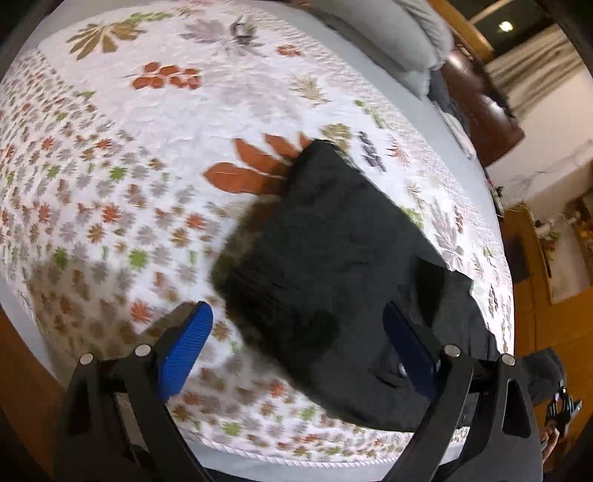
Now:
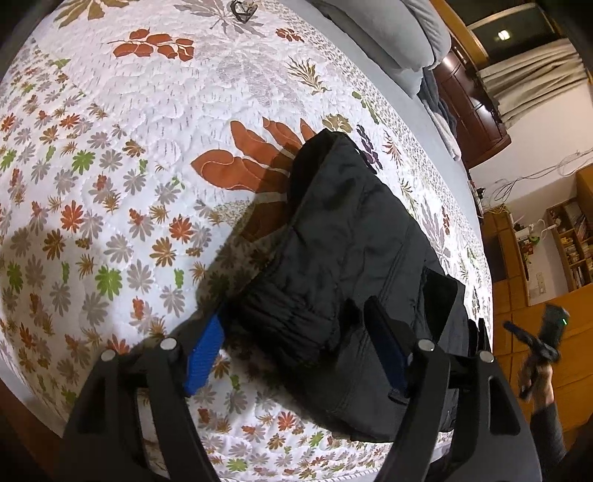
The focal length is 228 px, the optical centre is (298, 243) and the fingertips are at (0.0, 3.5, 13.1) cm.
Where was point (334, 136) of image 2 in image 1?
[318, 143]
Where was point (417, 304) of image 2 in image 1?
[406, 291]
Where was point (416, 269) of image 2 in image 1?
[403, 257]
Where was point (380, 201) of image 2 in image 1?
[363, 197]
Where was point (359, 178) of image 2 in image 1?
[340, 178]
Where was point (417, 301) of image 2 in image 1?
[407, 288]
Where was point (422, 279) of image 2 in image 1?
[411, 266]
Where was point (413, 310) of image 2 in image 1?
[402, 296]
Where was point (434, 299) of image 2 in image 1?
[424, 285]
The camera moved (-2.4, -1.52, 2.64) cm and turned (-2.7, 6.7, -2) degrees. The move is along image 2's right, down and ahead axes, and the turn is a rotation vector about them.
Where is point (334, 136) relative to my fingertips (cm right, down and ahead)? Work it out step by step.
In image 1: (318, 143)
Lens distortion: small
Without the rotation = (318, 143) rotated by (2.7, -6.7, 2) degrees = (295, 131)
Shift in x = 295 - 334 = -39 px
Pixels from centre = 295 - 298 = -3 px
Depth = (focal length * move right - pixels from centre * move ahead) / shift = (228 * (-2.4) - (-3) * 2.64) / (-39) = (-547.2 - (-7.92)) / (-39) = -539.28 / (-39) = 13.8 cm
Right of the camera ~ 2.4 cm
Down from the camera ~ -7.1 cm
From the fingertips = (right, down, depth) - fingertips = (2.4, -7.1, 13.8) - (0.0, 3.5, 13.1) = (2.4, -10.6, 0.7) cm
Would the fingertips close on that exact spot? no
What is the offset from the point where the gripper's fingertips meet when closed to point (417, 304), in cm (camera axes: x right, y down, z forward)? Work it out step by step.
In image 1: (406, 291)
Lens distortion: too large to triangulate
Depth by eye ~ 15.7 cm
Right of the camera ~ 9.3 cm
Down from the camera ~ 4.8 cm
From the fingertips = (right, down, depth) - fingertips = (9.3, 4.8, 15.7) - (0.0, 3.5, 13.1) = (9.3, 1.3, 2.6) cm
Would the fingertips close on that exact spot? no
